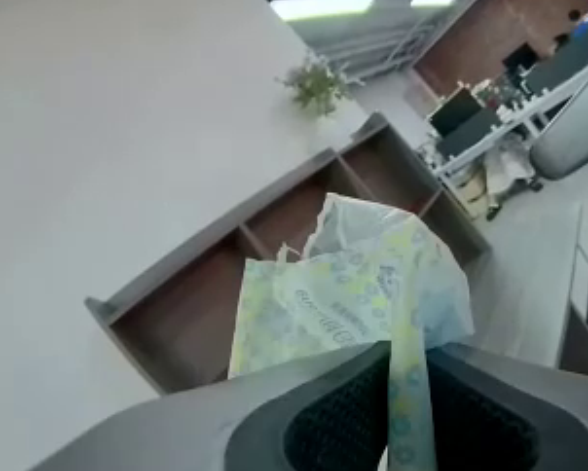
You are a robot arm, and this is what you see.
nearest pick (the point at (481, 240), the point at (370, 14)): point at (481, 240)
the point at (481, 240) → the point at (559, 37) length (feet): 12
closer to camera (the point at (559, 37) vs the point at (491, 61)): point at (559, 37)
estimated 3D distance, the point at (491, 61) to the point at (370, 14) (feet): 8
more distant of the point at (493, 117) / the point at (361, 156): point at (493, 117)
the point at (530, 191) depth from viewpoint (feet): 7
the point at (530, 191) to the point at (361, 156) straight line (feet): 8
